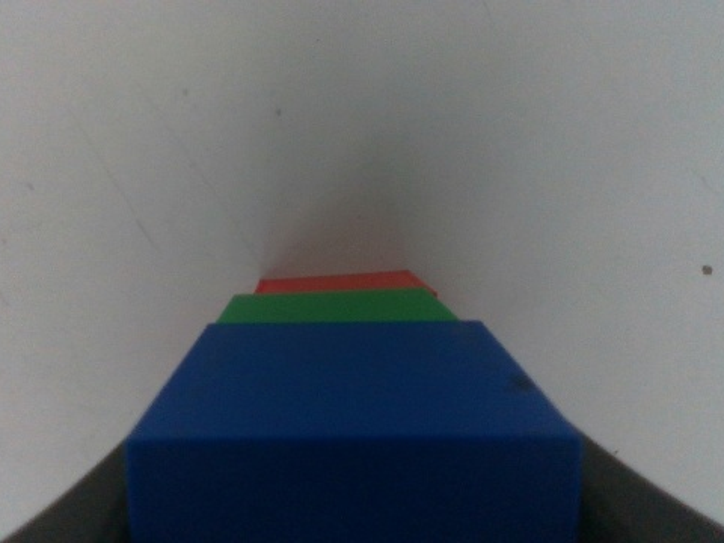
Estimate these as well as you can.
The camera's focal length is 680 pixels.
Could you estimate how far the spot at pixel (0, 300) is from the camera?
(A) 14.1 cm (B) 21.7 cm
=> B
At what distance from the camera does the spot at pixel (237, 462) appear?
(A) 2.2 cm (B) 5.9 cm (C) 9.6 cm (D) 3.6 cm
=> C
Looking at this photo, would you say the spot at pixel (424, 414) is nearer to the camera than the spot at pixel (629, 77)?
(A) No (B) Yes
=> B
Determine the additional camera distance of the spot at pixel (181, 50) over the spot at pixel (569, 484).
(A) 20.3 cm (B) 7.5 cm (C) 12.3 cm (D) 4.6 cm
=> C
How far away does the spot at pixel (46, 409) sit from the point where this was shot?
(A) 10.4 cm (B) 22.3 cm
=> B
